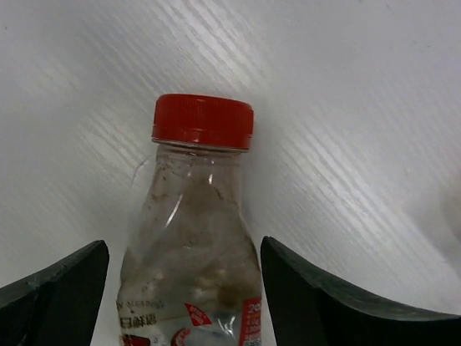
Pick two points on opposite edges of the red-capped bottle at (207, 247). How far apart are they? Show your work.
True size ≈ 5.4 cm
Edges: (128, 247), (254, 247)
Size in the image = 254 − 128 = 126 px
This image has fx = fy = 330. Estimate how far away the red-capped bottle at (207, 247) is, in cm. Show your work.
Depth = focal length × true size / size in the image = 330 × 5.4 / 126 = 14.1 cm
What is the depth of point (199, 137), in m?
0.120
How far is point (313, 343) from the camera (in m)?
0.086
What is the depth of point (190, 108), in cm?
11.9
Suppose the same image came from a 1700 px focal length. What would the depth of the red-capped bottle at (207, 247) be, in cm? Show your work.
Depth = focal length × true size / size in the image = 1700 × 5.4 / 126 = 72.9 cm
